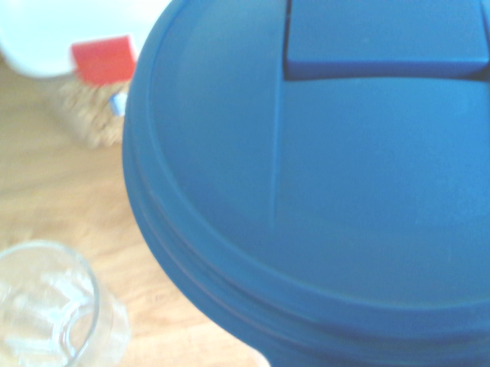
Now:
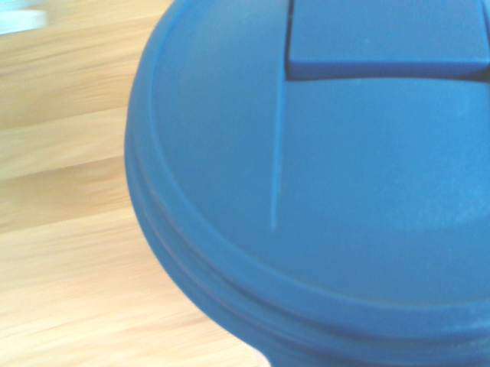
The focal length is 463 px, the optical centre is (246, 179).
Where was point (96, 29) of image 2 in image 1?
out of view
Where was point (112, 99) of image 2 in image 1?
out of view
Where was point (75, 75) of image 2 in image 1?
out of view
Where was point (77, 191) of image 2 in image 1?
out of view
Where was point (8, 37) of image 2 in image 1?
out of view
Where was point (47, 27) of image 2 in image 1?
out of view
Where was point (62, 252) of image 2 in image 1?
out of view
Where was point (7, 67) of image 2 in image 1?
out of view
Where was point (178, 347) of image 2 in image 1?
out of view
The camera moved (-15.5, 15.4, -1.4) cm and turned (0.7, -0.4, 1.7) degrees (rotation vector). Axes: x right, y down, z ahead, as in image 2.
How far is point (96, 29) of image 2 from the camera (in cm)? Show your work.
Match in image 1: out of view, so can't triangulate
Depth ≈ 48.3 cm
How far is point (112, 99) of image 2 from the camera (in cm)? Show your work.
Match in image 1: out of view, so can't triangulate
Depth ≈ 44.9 cm
